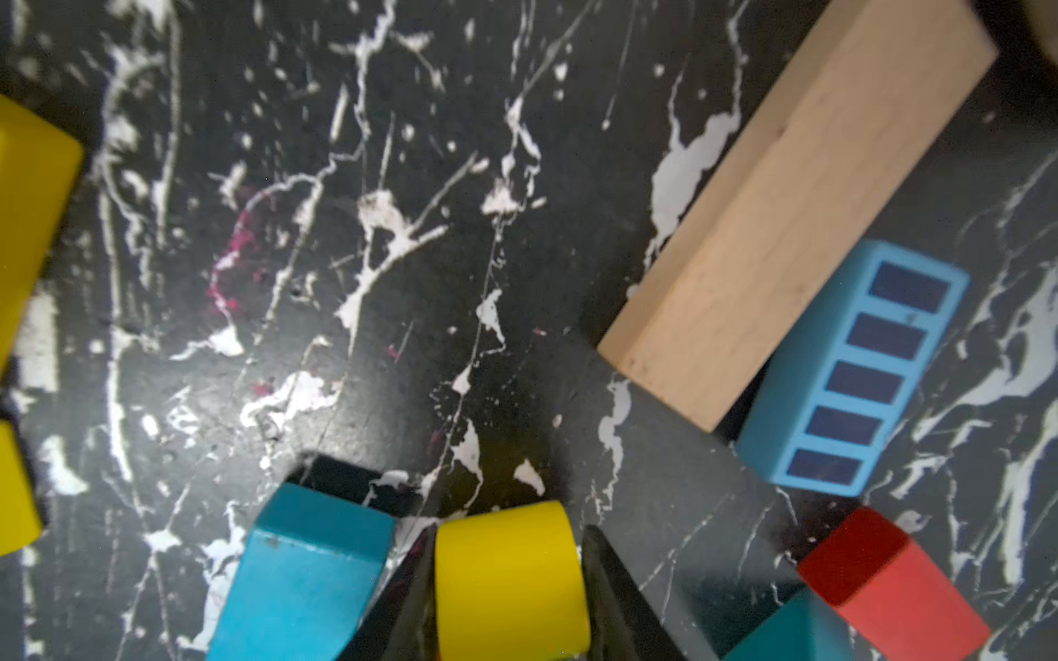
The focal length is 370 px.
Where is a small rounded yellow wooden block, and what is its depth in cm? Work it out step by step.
Pixel: (512, 600)
Edges: (436, 589), (582, 578)
Apparent size = √((582 - 436)² + (589 - 578)²) = 146 px
Real size ≈ 3.0 cm
Distance = focal length · real size / apparent size = 370 · 3.0 / 146 = 7.6 cm
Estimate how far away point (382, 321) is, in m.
0.084
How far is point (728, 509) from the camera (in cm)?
11.2
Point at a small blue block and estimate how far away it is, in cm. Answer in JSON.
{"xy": [317, 547], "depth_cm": 8.0}
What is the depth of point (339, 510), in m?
0.089
